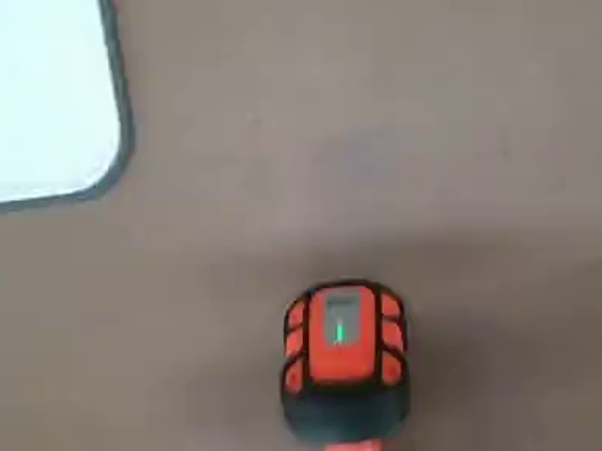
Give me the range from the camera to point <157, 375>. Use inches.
15.8 in
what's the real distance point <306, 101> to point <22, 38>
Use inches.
6.9 in
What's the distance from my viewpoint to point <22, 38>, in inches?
15.4 in
